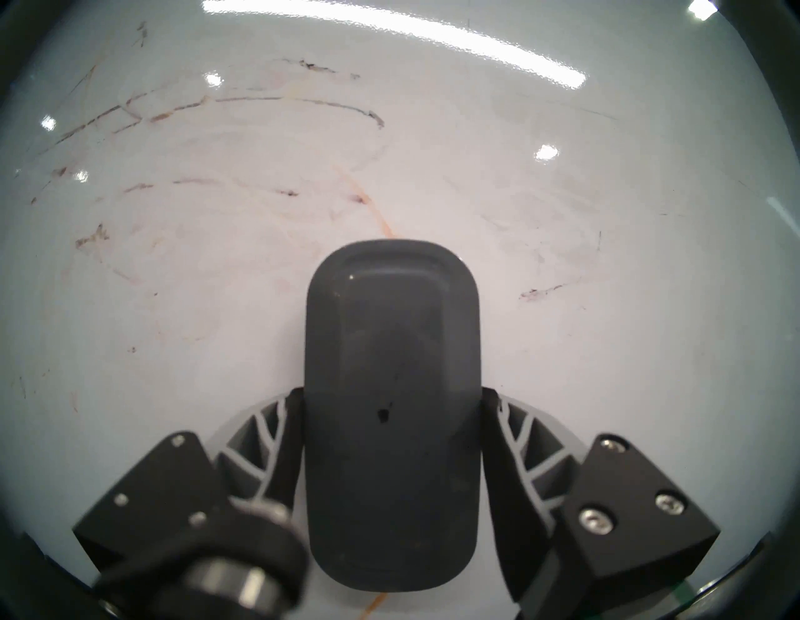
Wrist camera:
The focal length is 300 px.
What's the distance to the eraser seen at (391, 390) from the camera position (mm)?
93 mm
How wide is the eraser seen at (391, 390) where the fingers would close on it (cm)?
5.8 cm
